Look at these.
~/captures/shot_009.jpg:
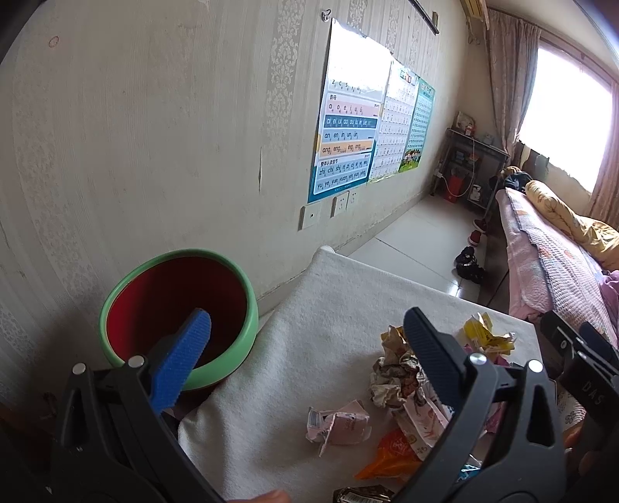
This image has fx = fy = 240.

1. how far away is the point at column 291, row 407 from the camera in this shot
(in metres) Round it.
0.23 m.
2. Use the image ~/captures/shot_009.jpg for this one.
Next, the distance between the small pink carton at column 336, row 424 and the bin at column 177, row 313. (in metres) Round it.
0.37 m.
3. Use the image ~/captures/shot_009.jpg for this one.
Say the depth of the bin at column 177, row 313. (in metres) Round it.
0.42 m.
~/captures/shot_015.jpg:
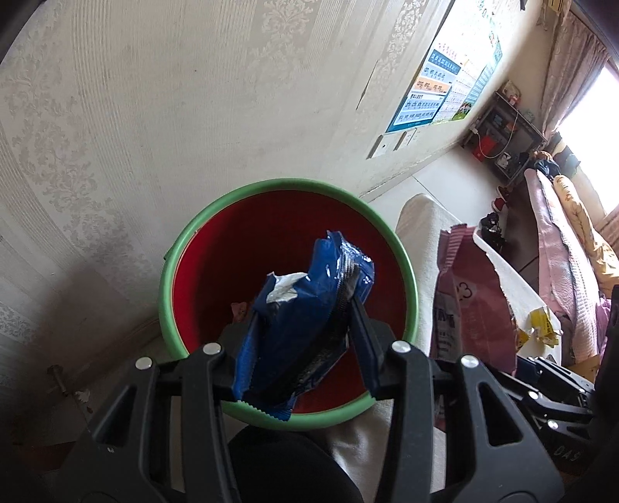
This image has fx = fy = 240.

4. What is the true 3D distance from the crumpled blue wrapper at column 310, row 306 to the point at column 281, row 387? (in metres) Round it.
0.05 m.
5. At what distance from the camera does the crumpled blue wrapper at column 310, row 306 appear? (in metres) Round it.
0.10 m.
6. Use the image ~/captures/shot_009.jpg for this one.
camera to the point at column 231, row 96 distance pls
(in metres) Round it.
0.39 m.
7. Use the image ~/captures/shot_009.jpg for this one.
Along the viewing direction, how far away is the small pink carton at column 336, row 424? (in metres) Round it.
0.19 m.
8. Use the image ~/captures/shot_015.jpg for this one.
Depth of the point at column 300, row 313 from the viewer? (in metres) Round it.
0.10 m.
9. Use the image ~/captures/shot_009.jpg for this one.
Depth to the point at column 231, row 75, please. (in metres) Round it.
0.36 m.
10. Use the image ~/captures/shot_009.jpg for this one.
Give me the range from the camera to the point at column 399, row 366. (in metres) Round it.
0.24 m.
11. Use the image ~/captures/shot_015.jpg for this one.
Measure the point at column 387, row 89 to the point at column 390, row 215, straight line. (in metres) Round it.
0.65 m.
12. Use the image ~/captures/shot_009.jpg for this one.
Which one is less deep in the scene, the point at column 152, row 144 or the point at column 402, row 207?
The point at column 152, row 144.
